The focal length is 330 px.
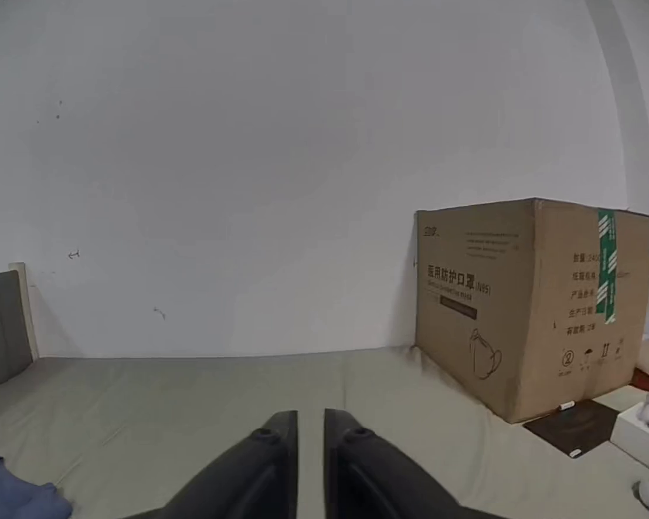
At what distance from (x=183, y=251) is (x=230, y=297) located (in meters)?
0.225

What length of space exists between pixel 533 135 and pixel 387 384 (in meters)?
1.223

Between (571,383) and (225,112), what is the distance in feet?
4.291

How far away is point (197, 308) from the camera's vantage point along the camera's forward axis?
1.080 metres

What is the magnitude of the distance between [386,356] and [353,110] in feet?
2.842

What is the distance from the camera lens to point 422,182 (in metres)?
1.173

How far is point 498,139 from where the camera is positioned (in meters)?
1.202

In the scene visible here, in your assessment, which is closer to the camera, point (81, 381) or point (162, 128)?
point (81, 381)

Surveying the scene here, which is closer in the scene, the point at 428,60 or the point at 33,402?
the point at 33,402

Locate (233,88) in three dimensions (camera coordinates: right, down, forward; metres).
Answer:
(-0.313, -0.606, 1.046)

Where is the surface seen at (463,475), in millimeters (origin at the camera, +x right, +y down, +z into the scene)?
(249, 372, 470)

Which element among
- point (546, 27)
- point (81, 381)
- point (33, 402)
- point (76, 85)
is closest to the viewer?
point (33, 402)

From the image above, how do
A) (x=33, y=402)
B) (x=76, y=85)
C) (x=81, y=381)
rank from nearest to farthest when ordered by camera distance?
1. (x=33, y=402)
2. (x=81, y=381)
3. (x=76, y=85)

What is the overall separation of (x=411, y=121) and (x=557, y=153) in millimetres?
761

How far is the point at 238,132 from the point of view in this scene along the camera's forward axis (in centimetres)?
106.3

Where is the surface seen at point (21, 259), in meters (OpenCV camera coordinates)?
(-1.181, -0.020, 0.941)

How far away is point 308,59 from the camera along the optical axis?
107.7cm

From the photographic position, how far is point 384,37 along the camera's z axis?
1107 millimetres

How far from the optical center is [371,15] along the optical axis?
109.3 cm

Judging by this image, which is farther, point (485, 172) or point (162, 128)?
point (485, 172)

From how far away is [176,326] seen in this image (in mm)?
1071

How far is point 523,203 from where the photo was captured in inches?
24.40

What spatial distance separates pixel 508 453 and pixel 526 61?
157.5 centimetres
